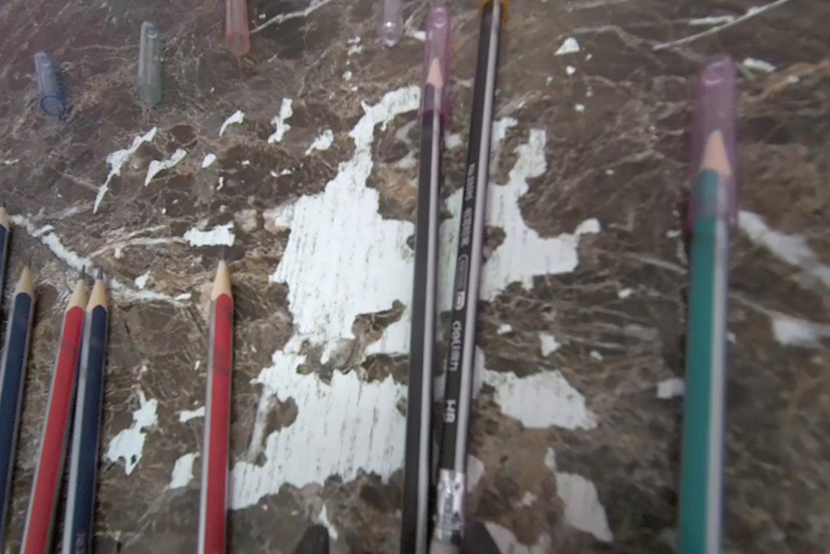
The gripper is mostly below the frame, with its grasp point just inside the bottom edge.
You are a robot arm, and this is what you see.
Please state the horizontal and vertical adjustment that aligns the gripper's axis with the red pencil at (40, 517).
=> left 109mm, down 25mm
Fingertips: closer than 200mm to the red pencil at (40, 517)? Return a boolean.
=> true
